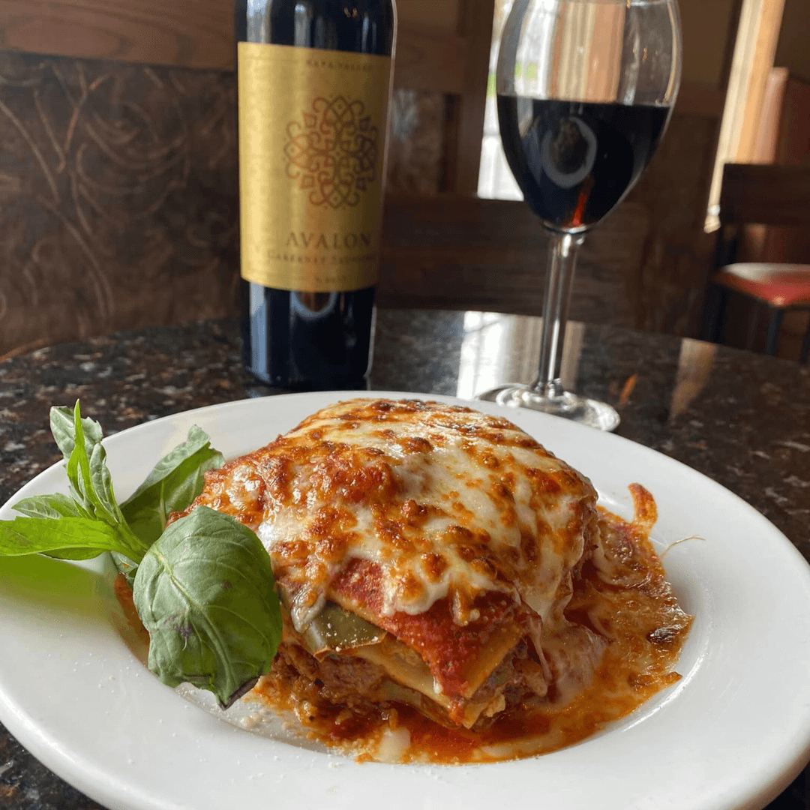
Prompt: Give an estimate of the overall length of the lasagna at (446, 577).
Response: ~155 mm

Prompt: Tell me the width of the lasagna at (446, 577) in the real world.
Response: ~110 mm

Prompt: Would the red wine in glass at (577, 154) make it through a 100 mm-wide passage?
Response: yes

